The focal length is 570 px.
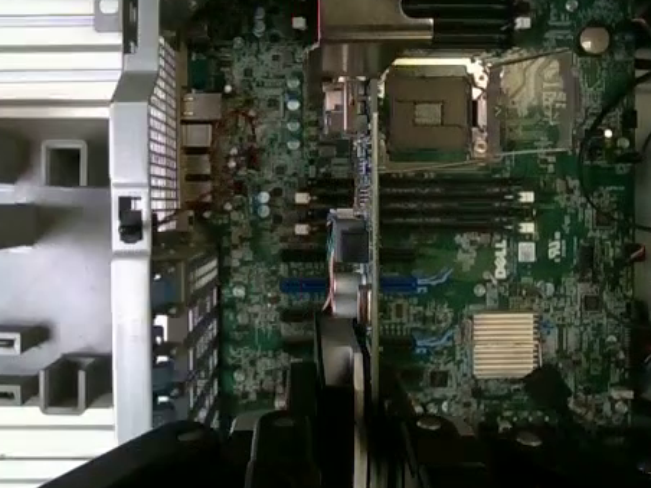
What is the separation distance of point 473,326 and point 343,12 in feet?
0.983

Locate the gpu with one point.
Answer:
[360, 294]

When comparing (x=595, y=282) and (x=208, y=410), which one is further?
(x=595, y=282)

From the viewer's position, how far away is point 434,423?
11.2 cm

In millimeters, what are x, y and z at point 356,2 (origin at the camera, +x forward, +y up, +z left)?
(121, 53, -7)

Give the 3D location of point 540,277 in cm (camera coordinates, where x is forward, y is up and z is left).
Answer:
(38.8, -2.2, -14.5)

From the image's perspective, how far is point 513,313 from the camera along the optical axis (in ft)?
1.265

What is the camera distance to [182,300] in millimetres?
277

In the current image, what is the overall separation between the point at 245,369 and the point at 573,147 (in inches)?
10.51

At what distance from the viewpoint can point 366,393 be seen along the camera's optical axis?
137mm

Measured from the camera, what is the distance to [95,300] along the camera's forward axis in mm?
400

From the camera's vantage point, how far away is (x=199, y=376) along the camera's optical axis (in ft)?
1.047

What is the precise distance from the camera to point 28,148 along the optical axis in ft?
1.290

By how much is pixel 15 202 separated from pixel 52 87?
0.286 feet

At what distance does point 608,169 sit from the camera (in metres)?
0.384

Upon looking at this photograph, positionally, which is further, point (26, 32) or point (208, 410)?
point (26, 32)

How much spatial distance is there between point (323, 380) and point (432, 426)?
1.35 inches
